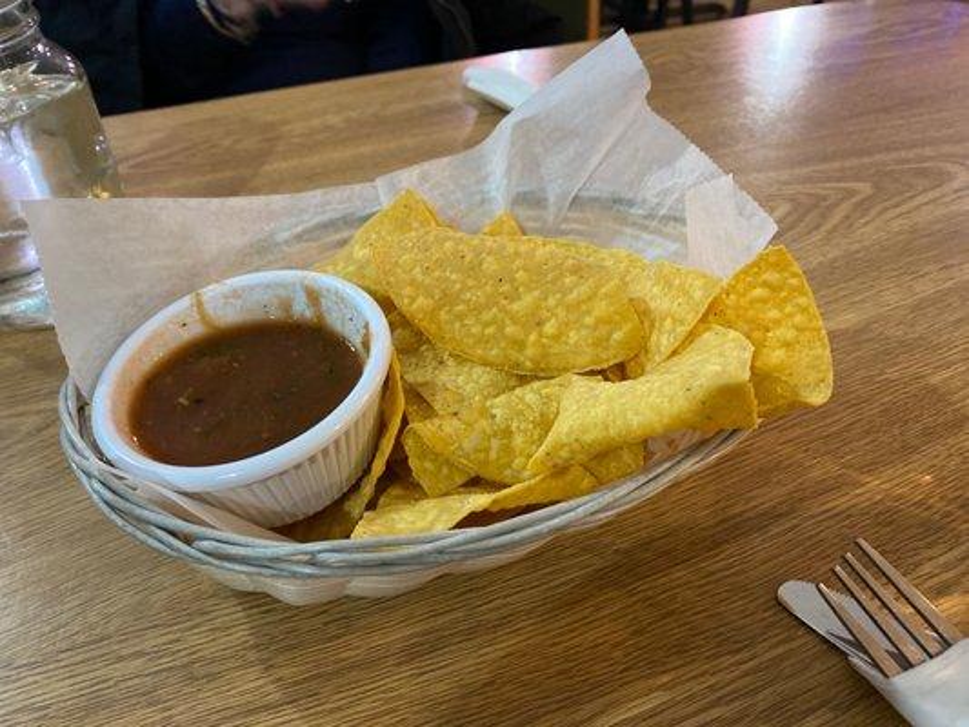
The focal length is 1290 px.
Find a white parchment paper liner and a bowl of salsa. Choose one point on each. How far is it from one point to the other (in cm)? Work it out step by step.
White parchment paper liner: at (460, 186), depth: about 50.5 cm
Bowl of salsa: at (251, 395), depth: about 41.3 cm
Gap across the image: about 10.3 cm
Depth gap = 50.5 - 41.3 = 9.2 cm
Total distance = sqrt(gap across the image^2 + depth gap^2) = sqrt(10.3^2 + 9.2^2) = 13.8 cm
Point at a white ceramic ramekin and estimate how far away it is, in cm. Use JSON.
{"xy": [291, 460], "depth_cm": 37.7}
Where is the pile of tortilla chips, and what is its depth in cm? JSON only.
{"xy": [555, 366], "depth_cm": 41.4}
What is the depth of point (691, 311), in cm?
39.4
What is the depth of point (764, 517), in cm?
38.9
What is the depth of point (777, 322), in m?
0.381
